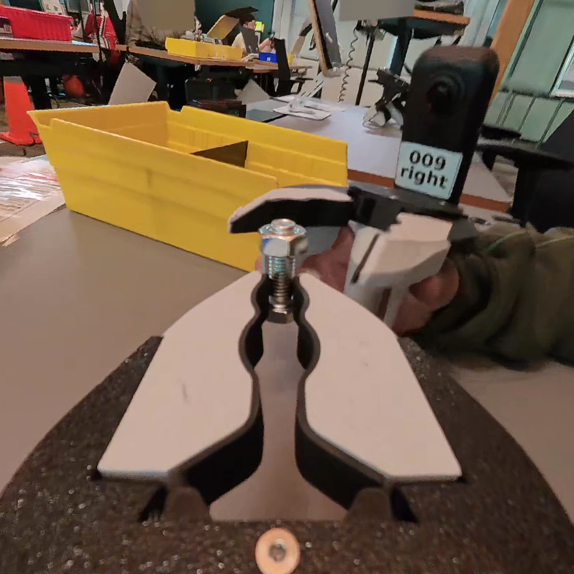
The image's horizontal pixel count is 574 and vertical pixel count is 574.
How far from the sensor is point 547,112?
4.852m

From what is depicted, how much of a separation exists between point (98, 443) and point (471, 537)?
0.065m

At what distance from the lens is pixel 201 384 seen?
0.078m

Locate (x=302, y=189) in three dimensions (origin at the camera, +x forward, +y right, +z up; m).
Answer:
(0.212, 0.007, 0.056)

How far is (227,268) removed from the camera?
1.188 ft

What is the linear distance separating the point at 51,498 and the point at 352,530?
49 millimetres

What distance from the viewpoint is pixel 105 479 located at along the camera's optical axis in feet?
0.195

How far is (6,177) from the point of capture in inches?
19.04

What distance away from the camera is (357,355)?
8.8 centimetres

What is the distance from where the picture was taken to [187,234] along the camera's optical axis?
0.364 meters

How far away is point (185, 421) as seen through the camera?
7.0 cm

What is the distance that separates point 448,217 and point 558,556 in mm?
184

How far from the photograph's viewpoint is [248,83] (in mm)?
4016

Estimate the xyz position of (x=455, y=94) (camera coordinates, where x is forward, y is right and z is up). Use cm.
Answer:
(21.0, 9.3, 10.7)

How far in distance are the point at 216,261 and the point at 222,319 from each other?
0.919ft

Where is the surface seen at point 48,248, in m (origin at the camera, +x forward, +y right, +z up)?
(0.349, -0.237, 0.037)
